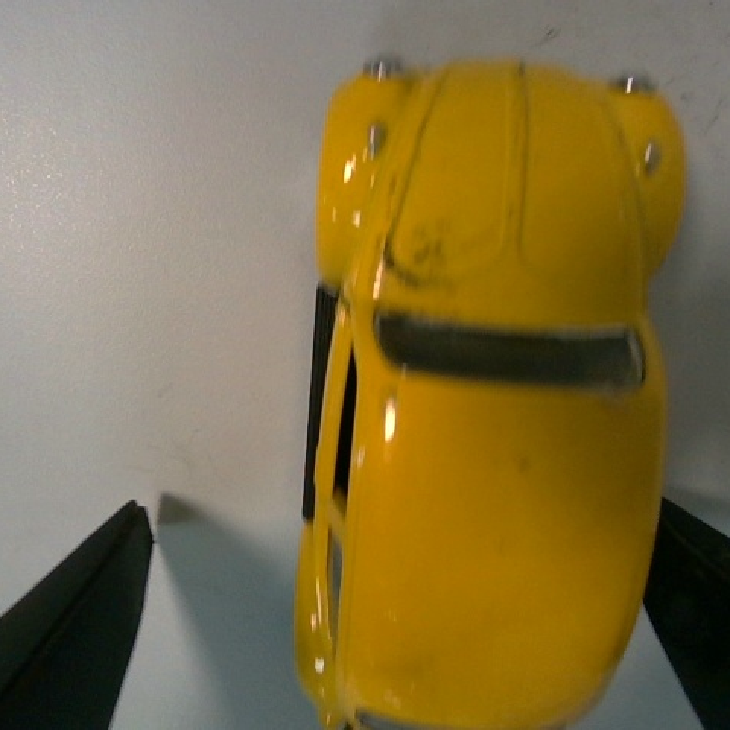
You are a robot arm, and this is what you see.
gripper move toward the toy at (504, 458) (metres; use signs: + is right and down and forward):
(0.01, -0.03, -0.02)
